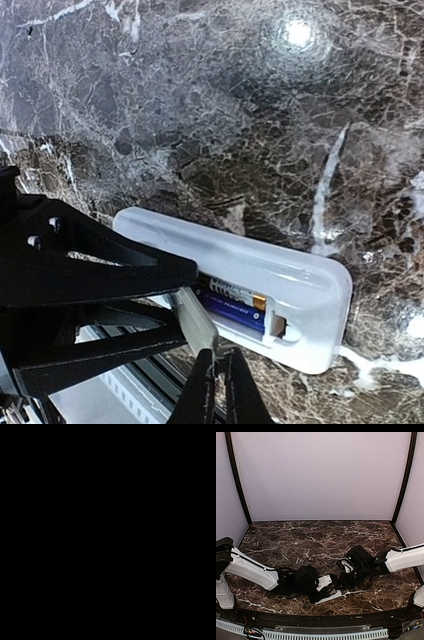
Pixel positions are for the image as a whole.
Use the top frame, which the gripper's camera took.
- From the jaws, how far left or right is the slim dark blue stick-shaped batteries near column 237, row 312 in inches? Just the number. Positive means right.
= +0.3
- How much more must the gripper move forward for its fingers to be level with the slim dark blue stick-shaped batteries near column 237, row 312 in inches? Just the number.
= 1.3
